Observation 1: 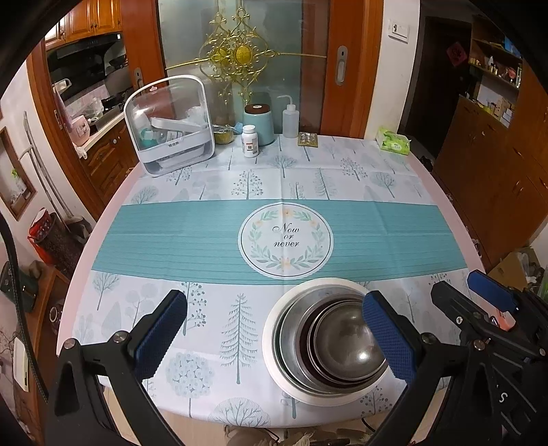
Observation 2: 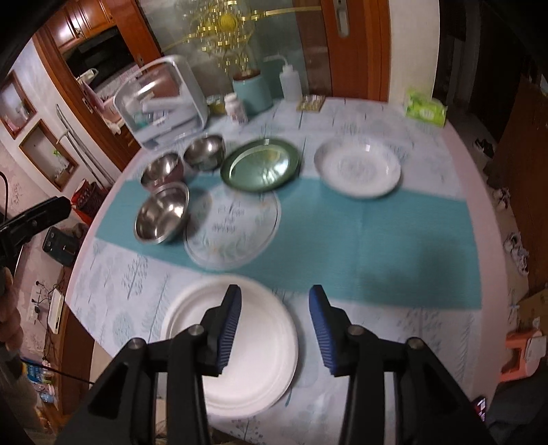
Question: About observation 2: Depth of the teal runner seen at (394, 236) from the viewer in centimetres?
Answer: about 30.8 centimeters

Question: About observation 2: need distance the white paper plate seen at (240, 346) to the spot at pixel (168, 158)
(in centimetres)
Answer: about 46.1 centimeters

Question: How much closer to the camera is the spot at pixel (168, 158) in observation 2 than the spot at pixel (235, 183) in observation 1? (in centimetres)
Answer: 10.1 centimeters

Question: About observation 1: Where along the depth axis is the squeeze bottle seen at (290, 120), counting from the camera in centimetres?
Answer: about 68.1 centimeters

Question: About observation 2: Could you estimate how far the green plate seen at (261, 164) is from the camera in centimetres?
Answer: about 44.6 centimeters

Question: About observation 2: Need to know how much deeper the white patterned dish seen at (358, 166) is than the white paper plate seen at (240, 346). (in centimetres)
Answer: about 11.2 centimeters

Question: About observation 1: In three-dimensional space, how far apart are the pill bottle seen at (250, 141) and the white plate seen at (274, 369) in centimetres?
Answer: about 58.9 centimeters

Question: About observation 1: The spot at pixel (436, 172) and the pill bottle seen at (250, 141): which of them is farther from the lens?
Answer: the spot at pixel (436, 172)

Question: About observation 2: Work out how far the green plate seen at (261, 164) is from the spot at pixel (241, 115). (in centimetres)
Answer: about 20.9 centimeters

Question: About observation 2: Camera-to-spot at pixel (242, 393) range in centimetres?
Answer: about 24.0 centimeters

